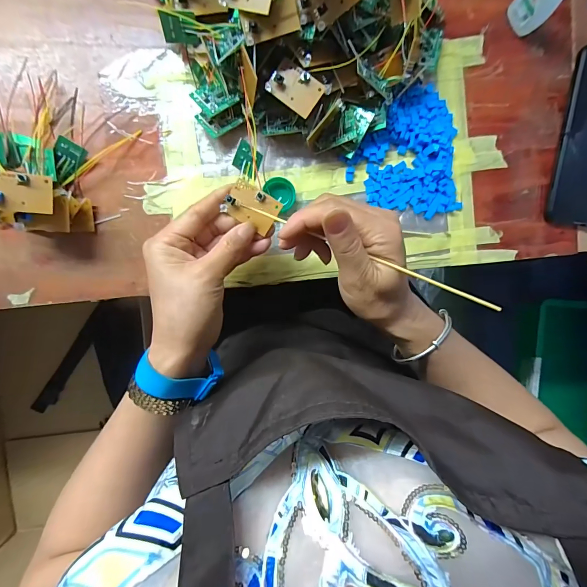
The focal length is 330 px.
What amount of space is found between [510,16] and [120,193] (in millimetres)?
444

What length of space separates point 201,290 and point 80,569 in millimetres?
159

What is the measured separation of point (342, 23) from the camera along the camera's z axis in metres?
0.279

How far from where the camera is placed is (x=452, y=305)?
3.718 ft

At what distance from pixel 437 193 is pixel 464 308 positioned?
0.893 m

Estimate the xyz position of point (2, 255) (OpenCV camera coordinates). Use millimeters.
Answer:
(-283, -37, 317)

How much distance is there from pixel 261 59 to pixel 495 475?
13.83 inches

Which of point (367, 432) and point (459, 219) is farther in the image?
point (459, 219)

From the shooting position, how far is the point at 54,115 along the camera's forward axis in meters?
0.310

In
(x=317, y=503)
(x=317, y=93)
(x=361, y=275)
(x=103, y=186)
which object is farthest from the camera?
(x=103, y=186)

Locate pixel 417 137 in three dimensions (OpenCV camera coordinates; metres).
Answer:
(0.126, -0.157, 0.330)

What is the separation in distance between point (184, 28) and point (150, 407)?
0.316m

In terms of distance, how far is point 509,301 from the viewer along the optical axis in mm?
897

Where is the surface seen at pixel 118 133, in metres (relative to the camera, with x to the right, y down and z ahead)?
(-0.170, -0.155, 0.317)

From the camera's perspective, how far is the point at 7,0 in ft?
1.025

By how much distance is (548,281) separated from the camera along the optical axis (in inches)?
31.67

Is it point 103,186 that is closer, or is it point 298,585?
point 298,585

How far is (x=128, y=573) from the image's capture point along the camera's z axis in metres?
0.158

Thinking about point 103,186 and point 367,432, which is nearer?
point 367,432

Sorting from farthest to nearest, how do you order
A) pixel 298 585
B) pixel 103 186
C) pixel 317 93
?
pixel 103 186 > pixel 317 93 > pixel 298 585

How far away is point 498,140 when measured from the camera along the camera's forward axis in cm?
35.4

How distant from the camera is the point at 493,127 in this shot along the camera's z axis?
352 millimetres

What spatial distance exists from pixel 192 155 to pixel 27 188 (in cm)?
13.9
